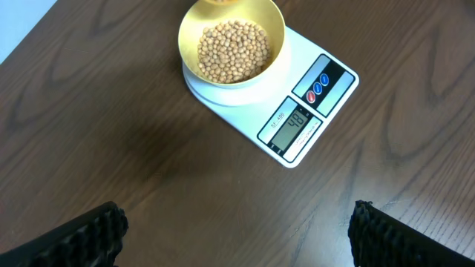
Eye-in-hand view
fingertip plane to the white scale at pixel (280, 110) = 214 millimeters.
fingertip move to the pale-yellow bowl at pixel (257, 11) = 23 millimeters to the right, 77 millimeters up, 252 millimeters forward.
the white scale horizontal side vs hand = Right.
